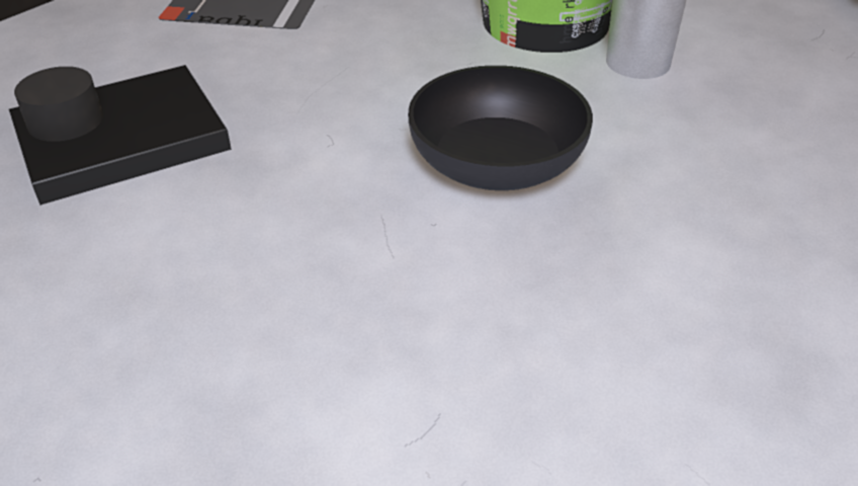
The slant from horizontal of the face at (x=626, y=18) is 88°.
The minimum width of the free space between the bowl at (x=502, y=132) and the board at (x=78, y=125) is 3.4 in.
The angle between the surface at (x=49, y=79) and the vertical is 90°.
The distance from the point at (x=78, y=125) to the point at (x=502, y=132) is 7.7 in.
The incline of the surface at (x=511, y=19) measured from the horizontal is 83°.
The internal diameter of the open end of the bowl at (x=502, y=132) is 3.0 in.
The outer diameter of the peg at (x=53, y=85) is 1.3 in.
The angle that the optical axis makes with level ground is 41°.
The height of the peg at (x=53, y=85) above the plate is 0.8 in.
